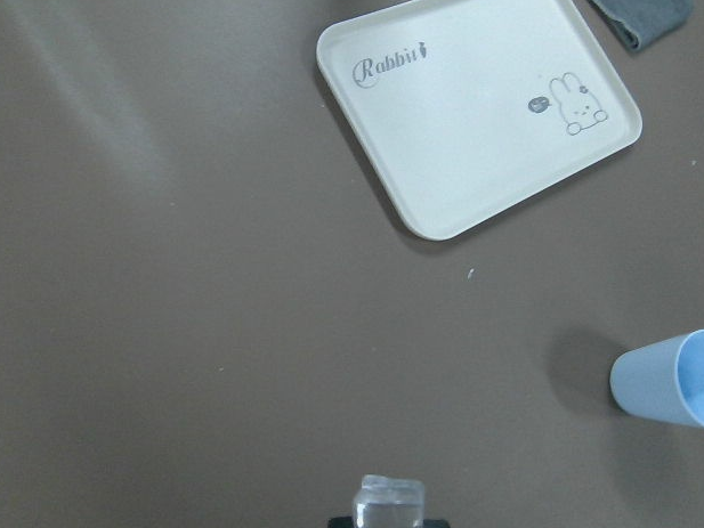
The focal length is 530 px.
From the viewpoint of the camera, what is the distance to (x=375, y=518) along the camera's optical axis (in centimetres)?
18.9

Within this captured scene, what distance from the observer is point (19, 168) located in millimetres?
386

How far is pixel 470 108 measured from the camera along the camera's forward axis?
1.686ft

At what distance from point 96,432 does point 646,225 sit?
20.81 inches

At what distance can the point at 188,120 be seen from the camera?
432mm

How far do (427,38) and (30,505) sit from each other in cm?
50.3

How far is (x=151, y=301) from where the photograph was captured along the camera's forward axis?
0.387 m

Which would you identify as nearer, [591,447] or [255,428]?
[255,428]

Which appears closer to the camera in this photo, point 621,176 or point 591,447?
point 591,447

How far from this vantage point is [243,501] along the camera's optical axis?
14.55 inches

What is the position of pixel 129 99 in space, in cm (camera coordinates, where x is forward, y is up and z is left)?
(42.2, 13.1, 17.7)

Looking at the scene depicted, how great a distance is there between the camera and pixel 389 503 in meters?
0.193

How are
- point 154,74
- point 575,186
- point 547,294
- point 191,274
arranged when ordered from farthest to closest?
point 575,186 > point 547,294 > point 154,74 > point 191,274

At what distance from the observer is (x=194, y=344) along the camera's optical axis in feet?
1.272

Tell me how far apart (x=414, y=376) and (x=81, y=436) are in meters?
0.244

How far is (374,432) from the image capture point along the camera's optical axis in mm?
407

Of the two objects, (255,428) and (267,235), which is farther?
(267,235)

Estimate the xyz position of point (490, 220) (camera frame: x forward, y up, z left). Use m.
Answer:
(0.488, 0.040, -0.127)

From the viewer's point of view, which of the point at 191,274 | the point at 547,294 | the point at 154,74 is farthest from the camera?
the point at 547,294

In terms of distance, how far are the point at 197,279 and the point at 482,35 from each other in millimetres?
377

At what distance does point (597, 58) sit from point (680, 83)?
119 mm

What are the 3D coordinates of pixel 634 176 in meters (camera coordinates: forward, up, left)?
(0.553, 0.092, -0.295)

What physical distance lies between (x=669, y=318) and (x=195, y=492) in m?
0.456
